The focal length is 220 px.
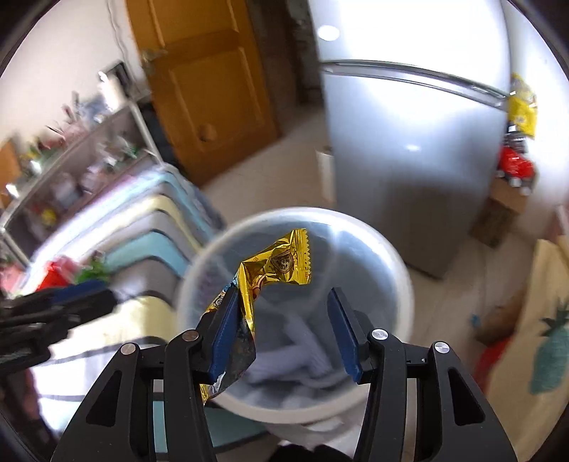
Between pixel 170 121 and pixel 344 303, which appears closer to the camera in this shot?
pixel 344 303

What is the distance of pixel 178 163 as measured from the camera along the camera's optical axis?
1194 mm

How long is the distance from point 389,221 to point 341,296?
61.1cm

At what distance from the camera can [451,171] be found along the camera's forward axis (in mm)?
374

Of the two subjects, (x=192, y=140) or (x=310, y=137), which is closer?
(x=192, y=140)

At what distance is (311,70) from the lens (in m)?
2.43

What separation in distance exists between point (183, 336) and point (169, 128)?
4.313ft

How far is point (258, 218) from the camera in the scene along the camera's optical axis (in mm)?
287

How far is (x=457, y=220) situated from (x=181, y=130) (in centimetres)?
136.3

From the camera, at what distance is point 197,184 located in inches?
51.59

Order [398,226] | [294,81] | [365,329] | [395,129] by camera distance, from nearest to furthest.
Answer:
[365,329] < [395,129] < [398,226] < [294,81]

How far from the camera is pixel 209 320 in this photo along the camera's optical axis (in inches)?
3.38

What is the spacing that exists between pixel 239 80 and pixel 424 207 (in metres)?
1.33

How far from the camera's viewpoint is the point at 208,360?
0.06m

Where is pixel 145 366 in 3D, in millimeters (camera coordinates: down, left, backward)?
(46, 50, -58)

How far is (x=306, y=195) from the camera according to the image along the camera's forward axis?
107.7 centimetres

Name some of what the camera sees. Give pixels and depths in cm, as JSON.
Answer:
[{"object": "gold snack wrapper", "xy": [274, 270], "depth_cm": 12.8}, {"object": "wooden door", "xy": [213, 89], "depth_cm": 106.7}, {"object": "silver refrigerator", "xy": [409, 142], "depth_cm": 41.7}, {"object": "trash bin", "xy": [402, 270], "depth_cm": 19.1}]

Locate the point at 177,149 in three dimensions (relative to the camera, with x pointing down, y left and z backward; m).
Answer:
(-0.532, 0.628, -1.120)
